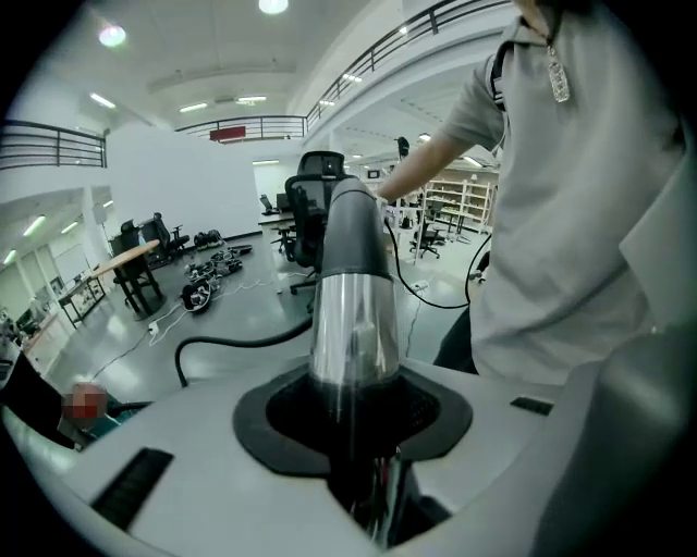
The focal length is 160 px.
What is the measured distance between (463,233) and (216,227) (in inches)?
306.13

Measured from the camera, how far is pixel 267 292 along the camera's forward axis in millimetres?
1751

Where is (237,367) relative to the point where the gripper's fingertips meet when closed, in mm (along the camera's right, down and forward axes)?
(-781, 589, 828)

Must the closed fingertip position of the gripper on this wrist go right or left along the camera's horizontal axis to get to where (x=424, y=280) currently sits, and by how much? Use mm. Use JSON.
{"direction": "right", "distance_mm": 921}

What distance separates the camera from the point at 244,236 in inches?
157.47

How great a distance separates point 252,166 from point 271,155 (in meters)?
1.942

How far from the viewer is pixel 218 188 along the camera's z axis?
3167mm

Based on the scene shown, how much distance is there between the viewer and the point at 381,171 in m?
2.592

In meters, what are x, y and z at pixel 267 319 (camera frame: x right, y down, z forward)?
(-0.735, 0.397, 1.378)

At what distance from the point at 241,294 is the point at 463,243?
5444 millimetres

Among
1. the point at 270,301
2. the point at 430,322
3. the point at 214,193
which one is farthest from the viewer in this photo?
the point at 214,193

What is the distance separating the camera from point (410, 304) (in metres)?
1.540

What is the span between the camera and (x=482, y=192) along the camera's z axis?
4906mm

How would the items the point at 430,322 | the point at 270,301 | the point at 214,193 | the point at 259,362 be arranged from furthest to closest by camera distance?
the point at 214,193 > the point at 270,301 > the point at 430,322 > the point at 259,362

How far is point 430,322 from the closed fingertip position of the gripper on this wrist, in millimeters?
1427

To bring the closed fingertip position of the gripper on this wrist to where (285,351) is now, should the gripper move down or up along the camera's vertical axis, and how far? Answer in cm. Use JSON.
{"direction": "down", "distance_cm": 50.1}

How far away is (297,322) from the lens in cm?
135.0

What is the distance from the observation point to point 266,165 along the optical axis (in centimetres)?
533.2

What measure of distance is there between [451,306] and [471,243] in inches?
162.48

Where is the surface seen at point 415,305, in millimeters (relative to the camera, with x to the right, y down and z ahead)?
(648, 288, 1521)

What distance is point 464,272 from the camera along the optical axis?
2.634m

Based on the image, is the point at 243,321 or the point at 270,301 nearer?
the point at 243,321

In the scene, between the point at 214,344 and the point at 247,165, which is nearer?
the point at 214,344

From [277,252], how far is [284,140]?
4740 millimetres

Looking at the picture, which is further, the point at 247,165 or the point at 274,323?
the point at 247,165

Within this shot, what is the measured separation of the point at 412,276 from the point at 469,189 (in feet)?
20.633

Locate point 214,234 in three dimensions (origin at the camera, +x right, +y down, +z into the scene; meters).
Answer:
(-3.207, -0.983, 3.229)
